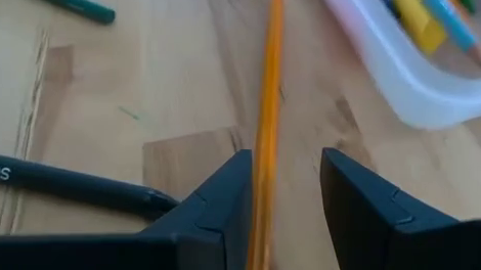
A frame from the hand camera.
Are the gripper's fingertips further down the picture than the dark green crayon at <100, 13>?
yes
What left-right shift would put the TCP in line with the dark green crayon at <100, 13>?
9.0 centimeters left
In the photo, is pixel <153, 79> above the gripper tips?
yes
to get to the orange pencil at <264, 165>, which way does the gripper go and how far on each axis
0.7 centimeters left, 0.8 centimeters down, 1.0 centimeters forward
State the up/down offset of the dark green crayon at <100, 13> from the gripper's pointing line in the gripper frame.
4.0 centimeters up
